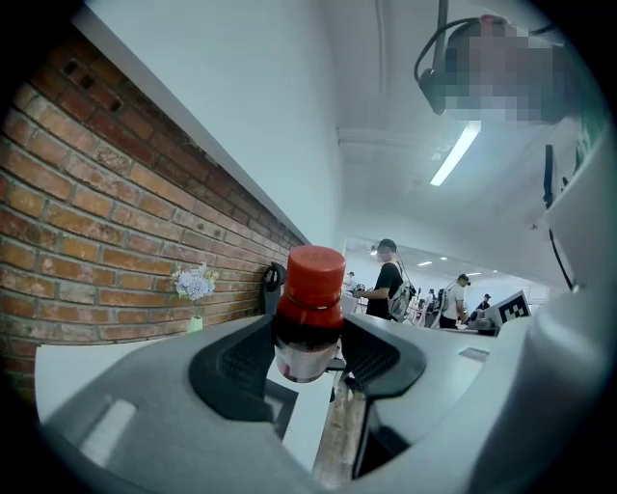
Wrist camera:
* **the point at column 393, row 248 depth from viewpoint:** 65.1 in
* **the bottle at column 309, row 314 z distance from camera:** 2.8 in
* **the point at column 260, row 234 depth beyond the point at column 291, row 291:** 31.2 in
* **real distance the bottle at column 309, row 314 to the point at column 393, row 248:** 75.2 in
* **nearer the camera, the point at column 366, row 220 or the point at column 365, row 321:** the point at column 365, row 321
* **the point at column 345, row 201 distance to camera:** 123.3 in
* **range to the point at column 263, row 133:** 19.2 in
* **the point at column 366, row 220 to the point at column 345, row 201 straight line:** 25.4 in
